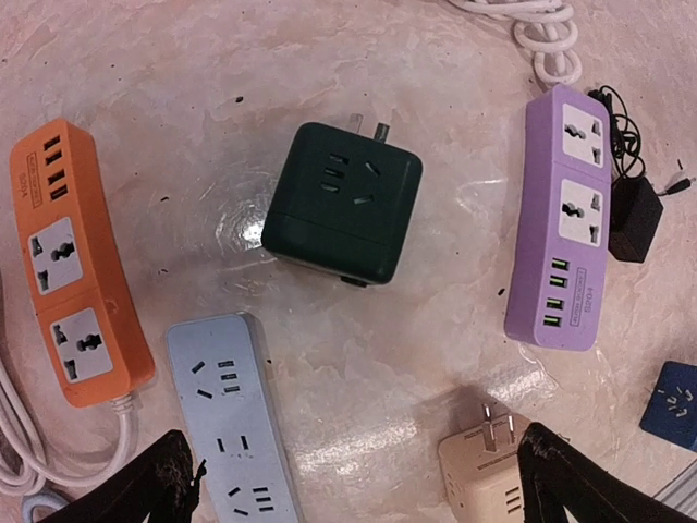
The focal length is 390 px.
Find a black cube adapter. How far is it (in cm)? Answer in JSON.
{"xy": [342, 204], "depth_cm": 15.1}
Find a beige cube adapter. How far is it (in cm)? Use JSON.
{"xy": [480, 457], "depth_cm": 17.2}
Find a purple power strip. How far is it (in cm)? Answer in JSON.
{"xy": [555, 296], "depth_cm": 18.7}
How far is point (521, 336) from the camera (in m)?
0.198
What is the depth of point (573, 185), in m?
0.192
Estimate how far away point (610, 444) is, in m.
0.223
